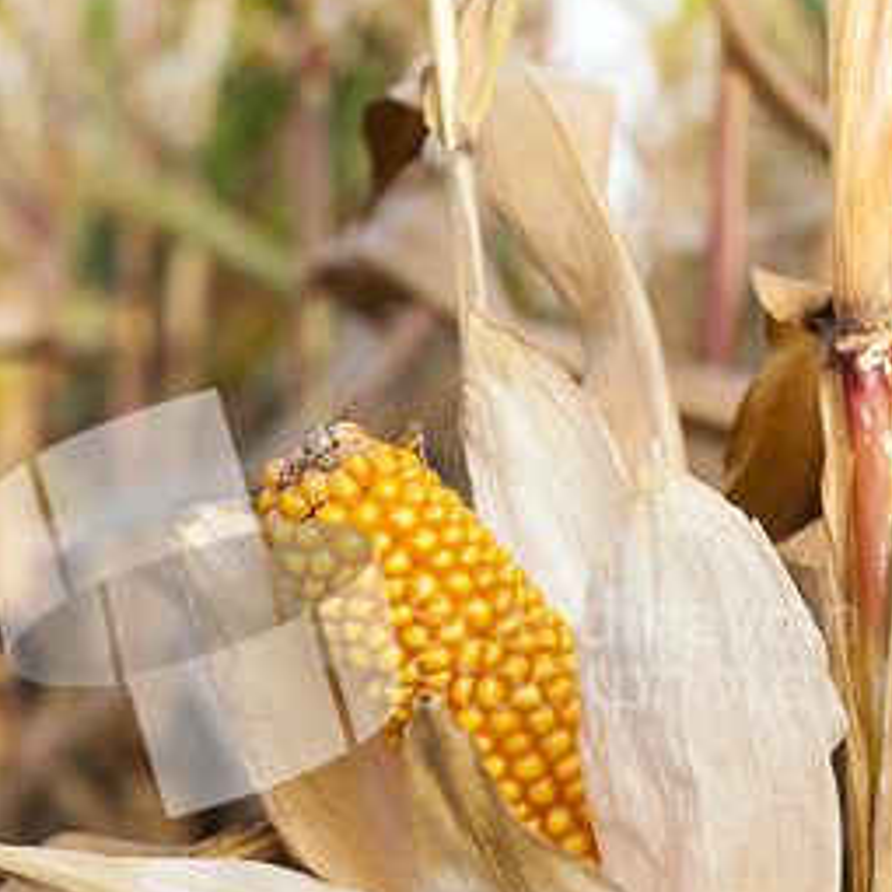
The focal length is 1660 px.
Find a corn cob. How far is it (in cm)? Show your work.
Location: (432, 613)
Edges: (299, 449), (592, 851)
Size in pixels = √((592 - 299)² + (851 - 449)²) = 497 px
Actual size ≈ 11.8 cm
Depth = focal length × actual size / size in pixels = 1660 × 11.8 / 497 = 39.4 cm
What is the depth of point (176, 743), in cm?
44.5
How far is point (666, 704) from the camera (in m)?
0.358
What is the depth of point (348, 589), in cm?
38.7
